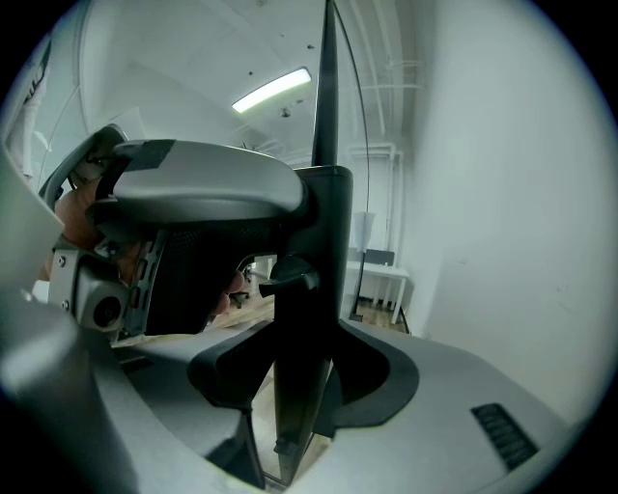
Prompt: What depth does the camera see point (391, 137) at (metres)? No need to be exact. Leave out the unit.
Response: 2.4

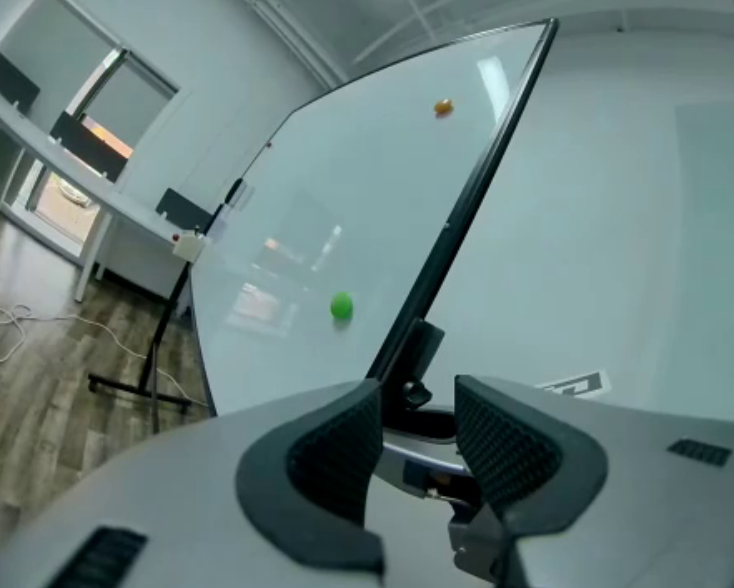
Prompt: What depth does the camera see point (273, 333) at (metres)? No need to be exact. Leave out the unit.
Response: 0.4

